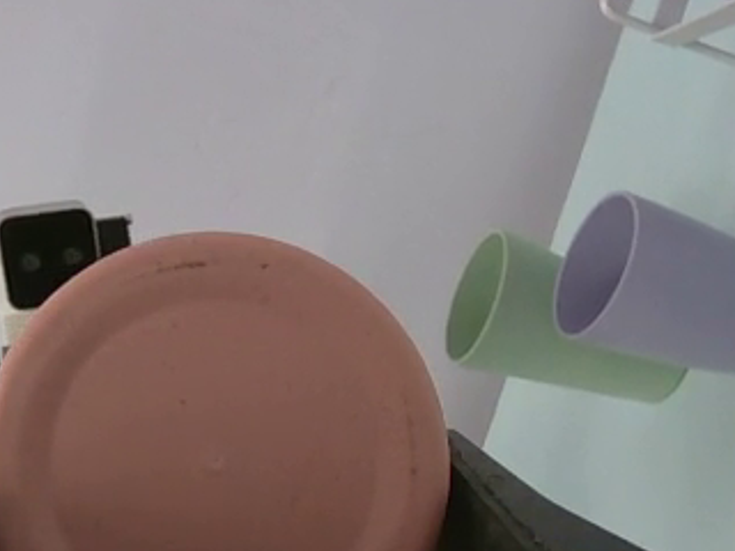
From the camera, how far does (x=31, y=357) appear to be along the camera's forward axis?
111 mm

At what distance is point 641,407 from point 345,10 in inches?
18.45

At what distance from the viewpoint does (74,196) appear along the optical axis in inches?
32.28

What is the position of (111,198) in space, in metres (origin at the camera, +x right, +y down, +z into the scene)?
(-0.240, -0.073, 0.826)

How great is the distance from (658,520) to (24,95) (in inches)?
25.03

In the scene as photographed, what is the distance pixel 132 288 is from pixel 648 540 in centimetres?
48.8

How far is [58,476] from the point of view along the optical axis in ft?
0.355

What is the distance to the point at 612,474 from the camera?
60.2 centimetres

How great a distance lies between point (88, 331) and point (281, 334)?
2.5 cm

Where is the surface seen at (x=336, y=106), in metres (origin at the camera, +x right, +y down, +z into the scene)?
(-0.031, -0.158, 0.864)

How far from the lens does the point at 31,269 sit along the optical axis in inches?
14.67

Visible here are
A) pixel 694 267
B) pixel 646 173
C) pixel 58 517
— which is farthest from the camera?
pixel 646 173

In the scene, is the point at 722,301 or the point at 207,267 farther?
the point at 722,301

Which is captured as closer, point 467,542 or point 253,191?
point 467,542

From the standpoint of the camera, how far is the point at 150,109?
0.832 meters

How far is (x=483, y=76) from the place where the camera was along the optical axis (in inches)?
34.99

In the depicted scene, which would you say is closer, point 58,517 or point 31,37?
point 58,517

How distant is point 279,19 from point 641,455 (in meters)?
0.512

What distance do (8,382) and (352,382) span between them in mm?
44

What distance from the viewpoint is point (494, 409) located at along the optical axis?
2.950ft

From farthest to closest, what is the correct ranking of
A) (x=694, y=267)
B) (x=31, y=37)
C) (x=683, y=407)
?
(x=31, y=37)
(x=683, y=407)
(x=694, y=267)

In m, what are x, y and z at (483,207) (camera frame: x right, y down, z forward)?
(0.108, -0.063, 0.892)

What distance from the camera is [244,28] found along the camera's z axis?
0.846m
